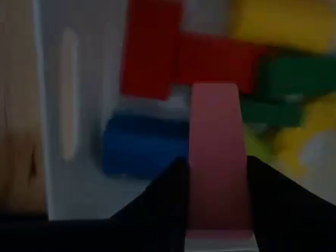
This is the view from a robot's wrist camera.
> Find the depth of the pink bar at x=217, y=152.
4 inches
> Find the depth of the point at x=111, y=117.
7 inches
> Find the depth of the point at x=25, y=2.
6 inches
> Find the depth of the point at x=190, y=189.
3 inches
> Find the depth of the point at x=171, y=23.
5 inches
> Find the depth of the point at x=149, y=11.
5 inches
